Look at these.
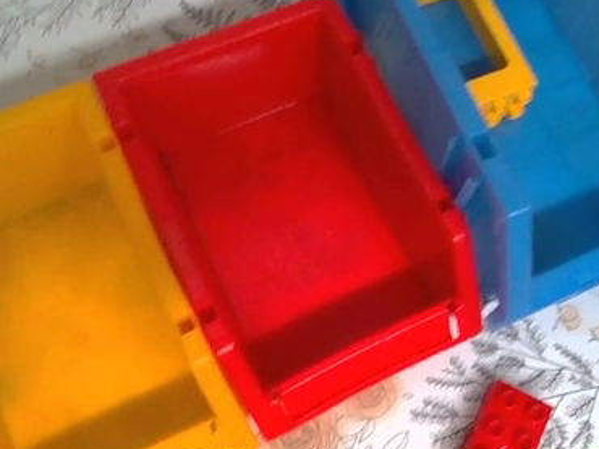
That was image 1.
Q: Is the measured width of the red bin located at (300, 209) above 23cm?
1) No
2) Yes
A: 1)
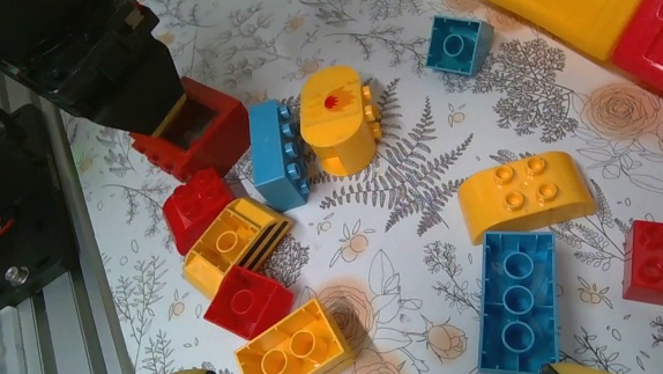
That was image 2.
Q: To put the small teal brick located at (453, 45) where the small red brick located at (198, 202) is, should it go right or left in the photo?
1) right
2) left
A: 2)
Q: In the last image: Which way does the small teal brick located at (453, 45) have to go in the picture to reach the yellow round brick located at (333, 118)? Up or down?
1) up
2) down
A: 2)
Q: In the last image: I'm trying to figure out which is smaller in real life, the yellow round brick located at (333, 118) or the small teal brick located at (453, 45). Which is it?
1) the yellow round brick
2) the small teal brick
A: 2)
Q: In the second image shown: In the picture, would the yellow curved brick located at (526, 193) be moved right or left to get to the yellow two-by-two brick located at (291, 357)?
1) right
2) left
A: 2)
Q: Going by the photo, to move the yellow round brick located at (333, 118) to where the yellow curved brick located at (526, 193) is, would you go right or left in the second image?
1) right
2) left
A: 1)
